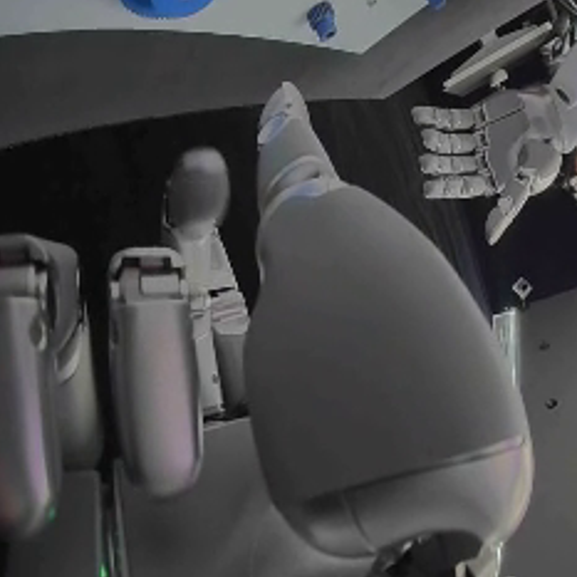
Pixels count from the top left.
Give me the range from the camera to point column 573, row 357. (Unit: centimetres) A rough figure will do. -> Roughly 203 cm.
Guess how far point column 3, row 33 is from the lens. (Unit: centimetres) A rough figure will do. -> Roughly 10 cm.
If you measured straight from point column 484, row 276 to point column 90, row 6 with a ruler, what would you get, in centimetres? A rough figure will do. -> Roughly 356 cm.
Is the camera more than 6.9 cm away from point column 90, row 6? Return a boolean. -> True
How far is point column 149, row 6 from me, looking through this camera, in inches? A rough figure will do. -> Roughly 5 in.
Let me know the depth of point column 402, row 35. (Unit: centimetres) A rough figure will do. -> Roughly 37 cm.
